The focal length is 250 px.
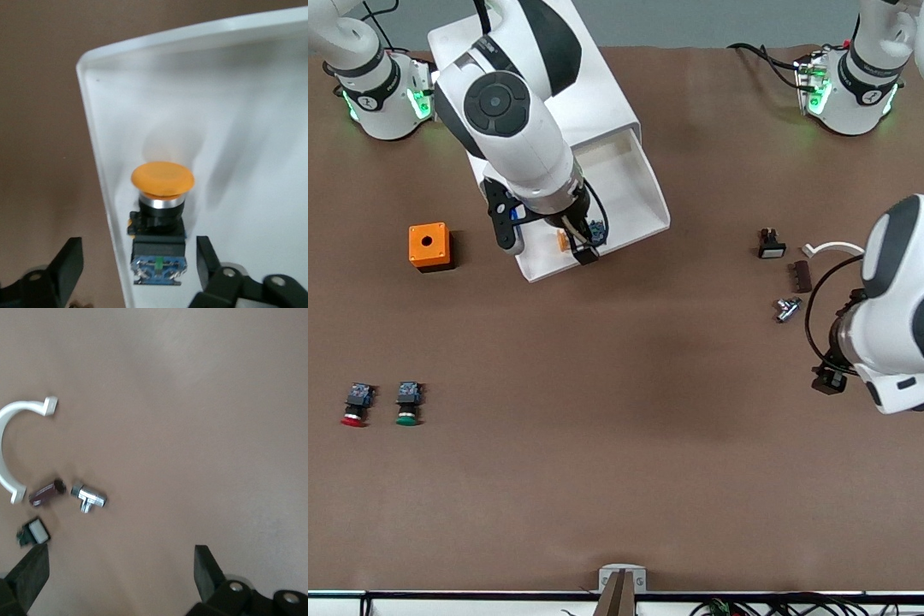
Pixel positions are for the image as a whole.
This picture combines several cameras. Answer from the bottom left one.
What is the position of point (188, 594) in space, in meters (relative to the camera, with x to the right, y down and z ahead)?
(0.057, 0.220, 0.413)

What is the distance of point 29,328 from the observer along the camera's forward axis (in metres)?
0.382

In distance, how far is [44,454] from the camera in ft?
1.369

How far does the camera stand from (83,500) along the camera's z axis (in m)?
0.402

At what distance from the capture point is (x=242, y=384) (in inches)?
13.48

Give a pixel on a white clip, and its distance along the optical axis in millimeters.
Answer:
[0,446], 429 millimeters

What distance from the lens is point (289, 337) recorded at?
12.74 inches

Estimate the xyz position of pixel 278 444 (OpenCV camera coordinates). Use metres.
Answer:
(0.168, -0.023, 0.348)

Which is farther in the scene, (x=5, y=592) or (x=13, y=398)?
(x=13, y=398)

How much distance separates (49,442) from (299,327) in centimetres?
39.1

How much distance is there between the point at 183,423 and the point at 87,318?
0.696 ft

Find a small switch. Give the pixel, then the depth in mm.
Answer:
(34, 532), 420 mm

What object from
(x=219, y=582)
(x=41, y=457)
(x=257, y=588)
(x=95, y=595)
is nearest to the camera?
(x=219, y=582)

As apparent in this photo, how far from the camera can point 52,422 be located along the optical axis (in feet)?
1.326

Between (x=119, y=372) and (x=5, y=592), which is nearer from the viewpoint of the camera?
(x=5, y=592)

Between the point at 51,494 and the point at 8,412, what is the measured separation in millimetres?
156

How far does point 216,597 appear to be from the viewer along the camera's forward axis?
0.326ft

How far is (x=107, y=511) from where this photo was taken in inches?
16.29

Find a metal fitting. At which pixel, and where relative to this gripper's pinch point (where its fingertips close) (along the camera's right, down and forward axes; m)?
(89, 498), offset (-0.085, -0.005, 0.236)

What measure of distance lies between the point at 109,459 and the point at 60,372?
0.518 ft
